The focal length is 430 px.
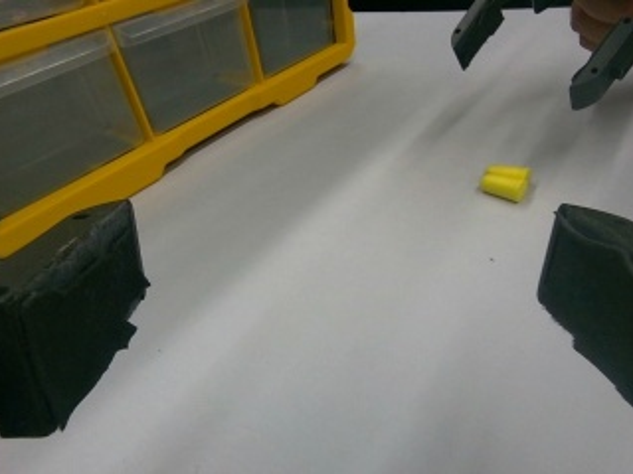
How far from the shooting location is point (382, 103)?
37.8 cm

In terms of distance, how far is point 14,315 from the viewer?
6.0 centimetres

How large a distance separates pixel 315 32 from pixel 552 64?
0.22 meters

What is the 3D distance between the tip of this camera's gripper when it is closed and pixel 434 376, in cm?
8.4

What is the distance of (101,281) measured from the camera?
7.8 centimetres

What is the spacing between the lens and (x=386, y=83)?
1.352 ft

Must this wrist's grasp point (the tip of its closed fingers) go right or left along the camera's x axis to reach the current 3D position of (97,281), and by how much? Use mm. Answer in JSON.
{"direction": "left", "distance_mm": 48}

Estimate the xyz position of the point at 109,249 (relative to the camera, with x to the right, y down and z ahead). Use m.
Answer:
(-0.040, 0.002, 0.081)

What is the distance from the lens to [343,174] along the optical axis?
293 mm

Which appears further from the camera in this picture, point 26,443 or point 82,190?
point 82,190

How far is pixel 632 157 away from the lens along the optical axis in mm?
263

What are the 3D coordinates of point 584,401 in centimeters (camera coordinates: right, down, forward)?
(9.4, 5.8, 15.1)

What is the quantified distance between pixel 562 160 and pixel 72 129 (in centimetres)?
31.4

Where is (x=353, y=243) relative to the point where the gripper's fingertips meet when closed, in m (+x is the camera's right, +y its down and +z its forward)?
(0.012, 0.002, 0.124)

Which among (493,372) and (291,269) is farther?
(291,269)

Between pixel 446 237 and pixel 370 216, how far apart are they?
0.05 m

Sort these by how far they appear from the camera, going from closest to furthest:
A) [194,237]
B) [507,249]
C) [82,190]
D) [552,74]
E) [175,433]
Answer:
1. [175,433]
2. [507,249]
3. [194,237]
4. [82,190]
5. [552,74]

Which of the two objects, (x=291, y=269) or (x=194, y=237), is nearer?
(x=291, y=269)

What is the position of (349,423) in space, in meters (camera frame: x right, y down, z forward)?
(0.012, 0.068, 0.156)

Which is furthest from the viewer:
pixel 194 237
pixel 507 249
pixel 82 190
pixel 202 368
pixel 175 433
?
pixel 82 190

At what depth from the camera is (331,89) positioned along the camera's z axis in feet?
1.38

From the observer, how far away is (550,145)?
285 mm

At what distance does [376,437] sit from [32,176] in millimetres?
256

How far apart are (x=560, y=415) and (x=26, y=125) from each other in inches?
12.12

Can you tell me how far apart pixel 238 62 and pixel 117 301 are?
323 mm

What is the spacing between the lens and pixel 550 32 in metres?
0.46

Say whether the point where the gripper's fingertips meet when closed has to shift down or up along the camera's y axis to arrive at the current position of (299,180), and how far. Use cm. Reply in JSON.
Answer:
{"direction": "up", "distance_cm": 4.1}
